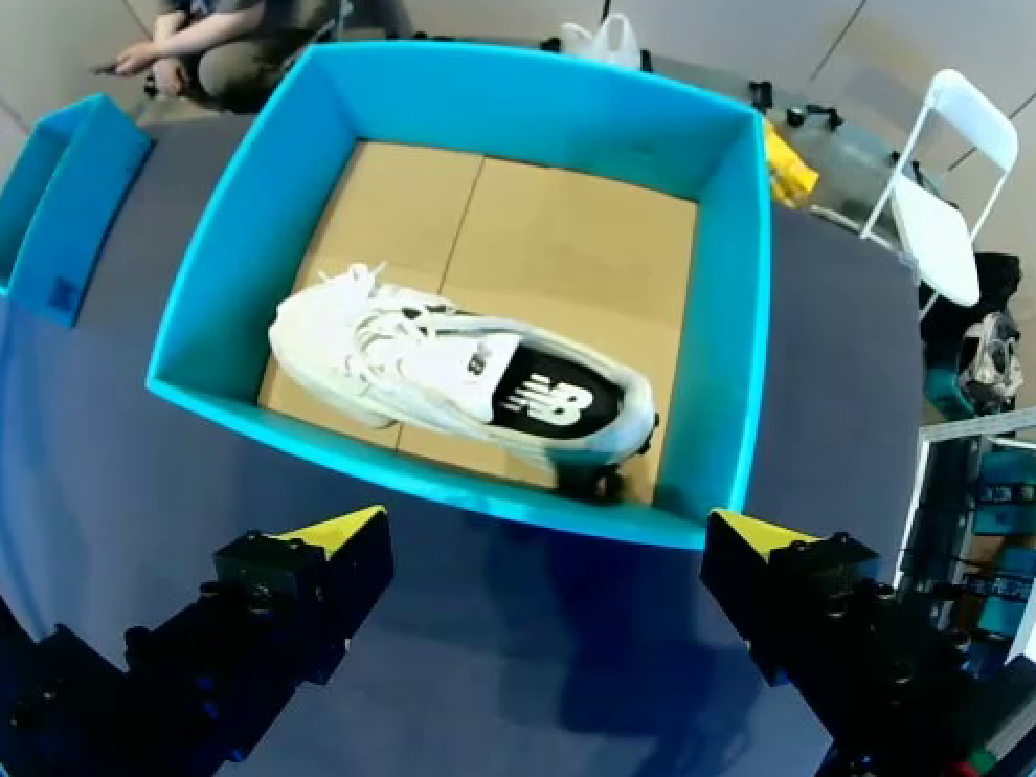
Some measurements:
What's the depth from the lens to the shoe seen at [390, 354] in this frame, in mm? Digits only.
258
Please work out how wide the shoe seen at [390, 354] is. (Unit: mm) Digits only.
72
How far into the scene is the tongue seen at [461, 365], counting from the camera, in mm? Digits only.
243
